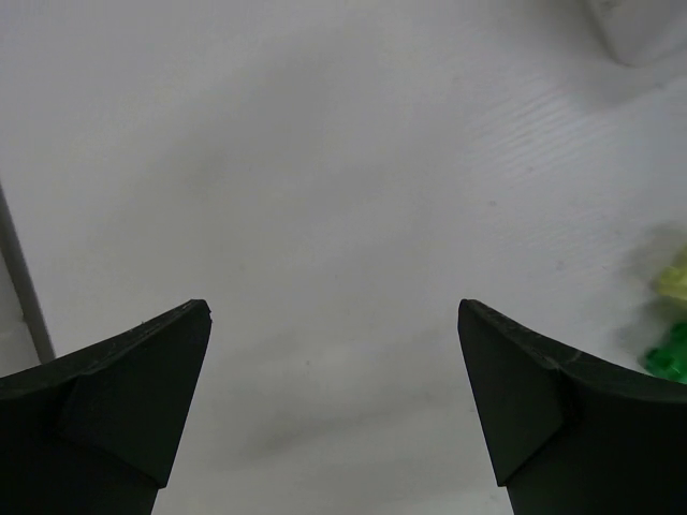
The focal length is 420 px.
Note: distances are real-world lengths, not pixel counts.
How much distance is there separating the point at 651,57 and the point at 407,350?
18.1cm

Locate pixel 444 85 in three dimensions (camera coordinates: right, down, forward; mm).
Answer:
(52, -95, 222)

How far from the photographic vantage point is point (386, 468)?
240mm

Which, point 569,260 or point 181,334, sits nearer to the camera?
point 181,334

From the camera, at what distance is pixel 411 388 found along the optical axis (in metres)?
0.234

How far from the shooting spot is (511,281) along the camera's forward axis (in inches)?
8.50

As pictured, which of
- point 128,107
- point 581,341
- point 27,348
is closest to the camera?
point 581,341

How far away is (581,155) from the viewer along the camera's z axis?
20.4 centimetres

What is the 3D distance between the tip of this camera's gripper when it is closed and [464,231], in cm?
10.5

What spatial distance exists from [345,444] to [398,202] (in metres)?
0.145

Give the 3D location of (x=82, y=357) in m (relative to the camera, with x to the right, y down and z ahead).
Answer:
(-0.060, 0.021, 0.094)

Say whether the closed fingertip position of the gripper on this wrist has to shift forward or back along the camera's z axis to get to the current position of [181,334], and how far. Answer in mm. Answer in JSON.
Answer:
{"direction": "back", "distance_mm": 21}

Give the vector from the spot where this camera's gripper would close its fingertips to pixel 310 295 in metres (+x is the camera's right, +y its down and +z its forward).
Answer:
(-0.016, 0.003, 0.101)

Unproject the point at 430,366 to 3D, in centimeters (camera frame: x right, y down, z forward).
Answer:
(4.6, 5.6, 23.0)

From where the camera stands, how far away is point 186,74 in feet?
0.890

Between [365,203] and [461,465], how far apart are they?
0.503 feet

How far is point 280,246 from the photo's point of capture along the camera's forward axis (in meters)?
0.255

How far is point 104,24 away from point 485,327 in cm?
32.6

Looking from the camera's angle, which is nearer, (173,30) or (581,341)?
(581,341)

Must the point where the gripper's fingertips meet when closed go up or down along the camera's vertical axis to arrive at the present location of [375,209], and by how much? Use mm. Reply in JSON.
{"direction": "up", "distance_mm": 46}

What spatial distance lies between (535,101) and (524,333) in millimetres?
150

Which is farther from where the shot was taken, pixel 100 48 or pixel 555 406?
pixel 100 48

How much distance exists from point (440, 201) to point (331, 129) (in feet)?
0.249

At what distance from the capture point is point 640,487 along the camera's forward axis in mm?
62

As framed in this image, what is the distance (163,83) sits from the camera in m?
0.277

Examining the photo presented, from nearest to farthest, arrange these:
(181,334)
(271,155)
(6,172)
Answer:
(181,334) → (271,155) → (6,172)

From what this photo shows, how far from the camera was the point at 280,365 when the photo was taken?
10.18 inches
